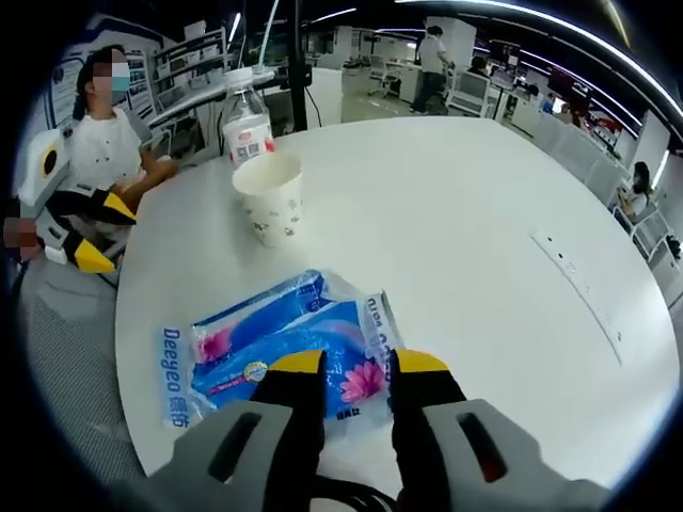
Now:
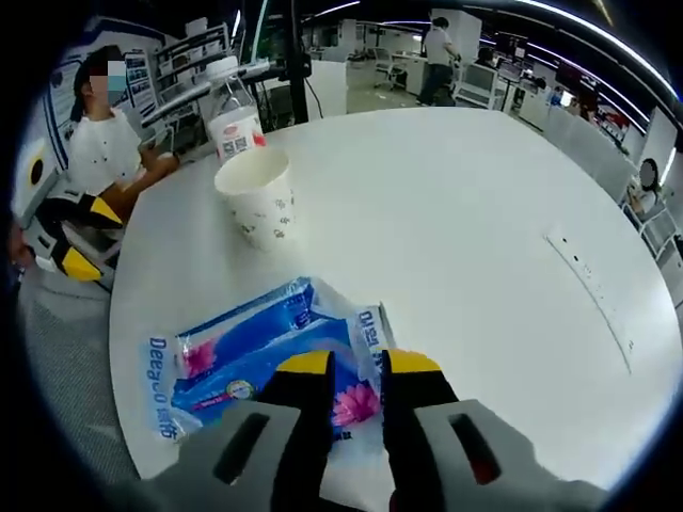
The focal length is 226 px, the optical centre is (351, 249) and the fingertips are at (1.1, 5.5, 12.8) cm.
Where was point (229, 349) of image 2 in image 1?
[245, 335]
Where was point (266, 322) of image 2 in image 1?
[279, 310]
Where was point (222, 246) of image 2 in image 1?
[232, 243]
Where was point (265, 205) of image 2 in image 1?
[278, 204]
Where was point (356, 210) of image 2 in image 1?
[359, 211]
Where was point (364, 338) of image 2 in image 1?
[371, 320]
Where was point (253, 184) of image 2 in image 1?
[269, 185]
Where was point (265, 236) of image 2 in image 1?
[277, 233]
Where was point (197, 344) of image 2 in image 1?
[213, 332]
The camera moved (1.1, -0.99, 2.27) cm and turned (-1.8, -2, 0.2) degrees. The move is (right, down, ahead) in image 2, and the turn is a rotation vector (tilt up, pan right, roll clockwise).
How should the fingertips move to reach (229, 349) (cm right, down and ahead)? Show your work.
In image 1: (245, 335)
Lens distortion: too large to triangulate
Depth by eye ≈ 13.4 cm
Right of the camera ≈ -8.7 cm
Down from the camera ≈ 7.2 cm
Offset = (right, down, depth) − fingertips = (-8.7, 7.2, 13.4) − (1.1, 5.5, 12.8) = (-9.8, 1.7, 0.6) cm
Between the fingers? no
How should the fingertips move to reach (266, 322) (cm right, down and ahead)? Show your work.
In image 1: (279, 310)
Lens distortion: too large to triangulate
Depth by eye ≈ 14.6 cm
Right of the camera ≈ -6.0 cm
Down from the camera ≈ 5.2 cm
Offset = (right, down, depth) − fingertips = (-6.0, 5.2, 14.6) − (1.1, 5.5, 12.8) = (-7.1, -0.3, 1.8) cm
Between the fingers? no
